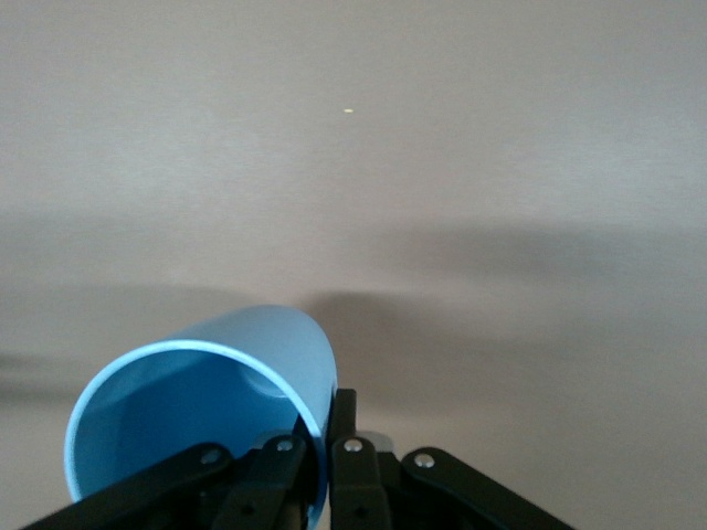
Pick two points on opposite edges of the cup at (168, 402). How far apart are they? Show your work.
Physical size ≈ 6.8 cm
Edge pixels: (81, 392), (328, 422)
Size in pixels = sqrt((328 - 81)^2 + (422 - 392)^2) = 249 px
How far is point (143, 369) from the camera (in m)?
0.143
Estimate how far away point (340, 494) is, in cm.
9.1
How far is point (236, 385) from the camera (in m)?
0.208
